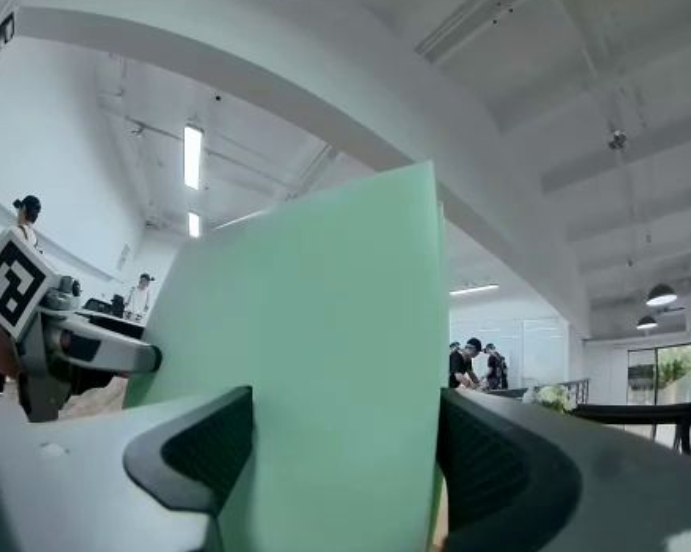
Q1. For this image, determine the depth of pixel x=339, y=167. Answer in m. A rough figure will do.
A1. about 3.13 m

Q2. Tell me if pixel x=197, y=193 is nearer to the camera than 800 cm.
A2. yes

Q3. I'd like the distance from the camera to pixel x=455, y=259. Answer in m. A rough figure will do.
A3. about 5.31 m

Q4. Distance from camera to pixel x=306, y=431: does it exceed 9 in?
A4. no

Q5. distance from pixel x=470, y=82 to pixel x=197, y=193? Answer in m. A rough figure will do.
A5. about 4.25 m

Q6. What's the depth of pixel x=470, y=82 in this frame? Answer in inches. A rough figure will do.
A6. about 68 in

